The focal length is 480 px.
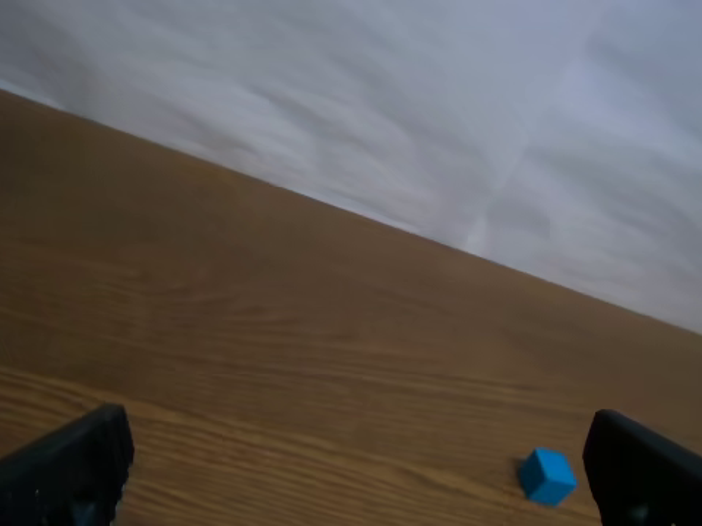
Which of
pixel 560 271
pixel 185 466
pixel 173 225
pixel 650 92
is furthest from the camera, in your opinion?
pixel 560 271

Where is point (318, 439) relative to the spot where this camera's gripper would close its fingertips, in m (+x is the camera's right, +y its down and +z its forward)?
(-0.023, 0.083, 0.223)

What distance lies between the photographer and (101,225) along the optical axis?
0.42 metres

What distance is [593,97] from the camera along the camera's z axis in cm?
57.9

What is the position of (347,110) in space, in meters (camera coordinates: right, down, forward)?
(-0.004, -0.190, 0.589)

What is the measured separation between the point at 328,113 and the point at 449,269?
0.830ft

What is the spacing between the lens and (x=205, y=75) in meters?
0.56

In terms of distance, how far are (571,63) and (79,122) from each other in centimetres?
59.5

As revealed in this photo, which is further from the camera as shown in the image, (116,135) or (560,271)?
(560,271)

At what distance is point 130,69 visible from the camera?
559mm

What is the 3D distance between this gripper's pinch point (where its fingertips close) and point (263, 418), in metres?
0.24

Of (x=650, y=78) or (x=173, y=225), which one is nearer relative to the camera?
(x=173, y=225)

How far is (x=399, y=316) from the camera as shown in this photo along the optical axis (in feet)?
1.59

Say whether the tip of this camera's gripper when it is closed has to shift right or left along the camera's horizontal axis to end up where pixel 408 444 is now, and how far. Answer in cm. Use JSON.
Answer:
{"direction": "right", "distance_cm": 4.2}

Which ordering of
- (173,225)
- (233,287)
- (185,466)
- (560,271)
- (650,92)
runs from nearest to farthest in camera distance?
(185,466), (233,287), (173,225), (650,92), (560,271)

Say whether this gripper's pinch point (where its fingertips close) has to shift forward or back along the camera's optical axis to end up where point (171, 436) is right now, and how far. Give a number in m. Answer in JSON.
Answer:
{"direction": "forward", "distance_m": 0.185}

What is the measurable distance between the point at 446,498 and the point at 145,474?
0.19m

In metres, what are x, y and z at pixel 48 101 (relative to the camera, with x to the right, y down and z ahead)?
(-0.369, -0.198, 0.577)

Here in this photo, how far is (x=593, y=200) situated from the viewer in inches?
25.64

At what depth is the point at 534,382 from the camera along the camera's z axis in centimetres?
47.9

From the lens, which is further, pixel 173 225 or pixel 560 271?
pixel 560 271

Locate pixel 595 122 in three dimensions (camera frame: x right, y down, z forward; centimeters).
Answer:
(30.9, -17.8, 59.4)

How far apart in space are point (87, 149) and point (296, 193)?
0.25 meters

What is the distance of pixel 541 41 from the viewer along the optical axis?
0.55 meters

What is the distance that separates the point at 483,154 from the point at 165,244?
1.335 ft

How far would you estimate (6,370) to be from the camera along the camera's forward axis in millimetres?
275

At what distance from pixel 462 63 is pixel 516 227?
24.1 cm
